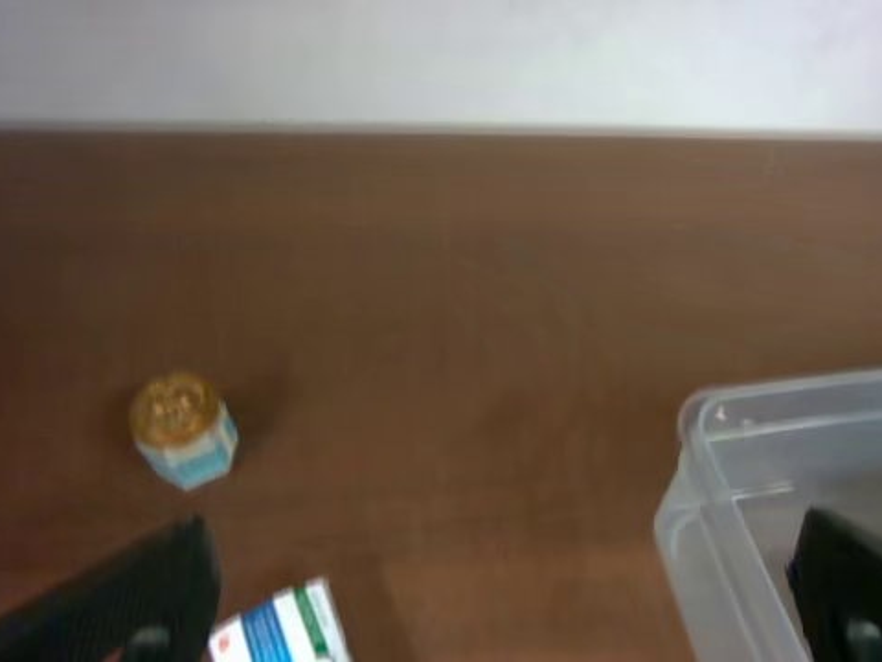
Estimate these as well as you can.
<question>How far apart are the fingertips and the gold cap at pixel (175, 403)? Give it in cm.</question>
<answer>Approximately 25.4 cm.</answer>
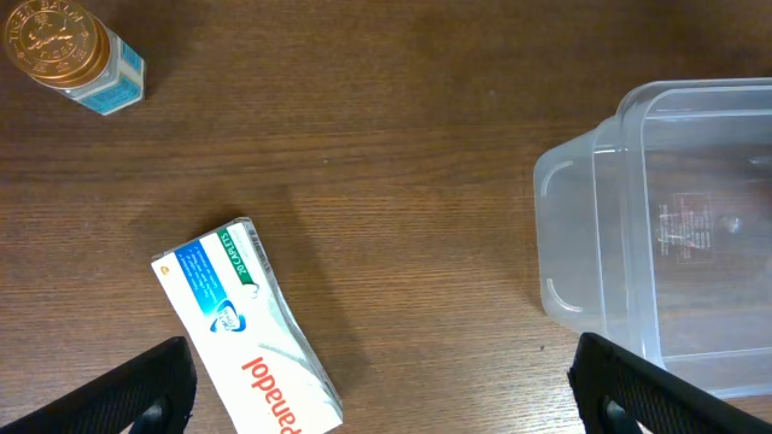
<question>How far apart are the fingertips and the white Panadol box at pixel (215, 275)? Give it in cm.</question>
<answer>Approximately 12.8 cm.</answer>
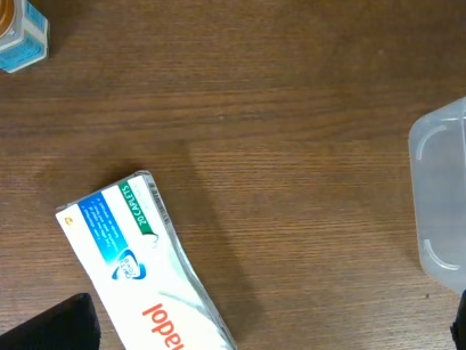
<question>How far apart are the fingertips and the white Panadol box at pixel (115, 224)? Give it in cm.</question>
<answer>Approximately 12.8 cm.</answer>
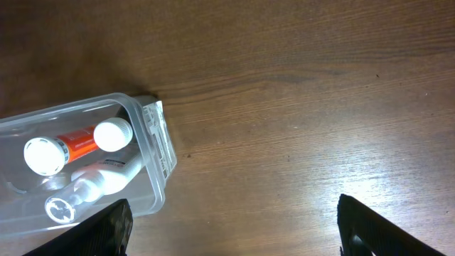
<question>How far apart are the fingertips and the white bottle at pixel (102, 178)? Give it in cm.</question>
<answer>Approximately 19.0 cm.</answer>
